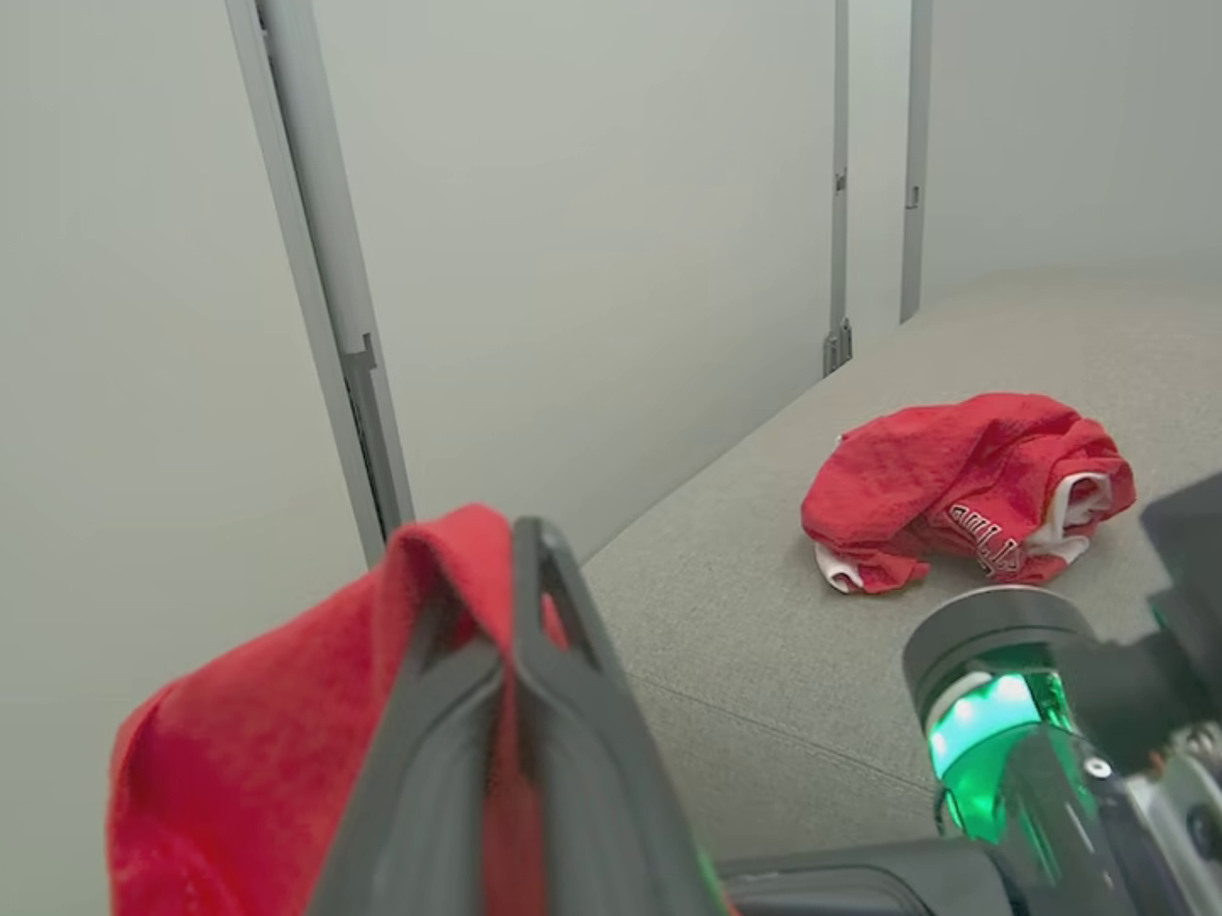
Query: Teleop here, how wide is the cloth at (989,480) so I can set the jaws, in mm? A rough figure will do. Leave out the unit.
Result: 93
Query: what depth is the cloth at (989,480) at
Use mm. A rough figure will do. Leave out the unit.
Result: 490
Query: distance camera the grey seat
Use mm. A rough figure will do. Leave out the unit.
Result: 742
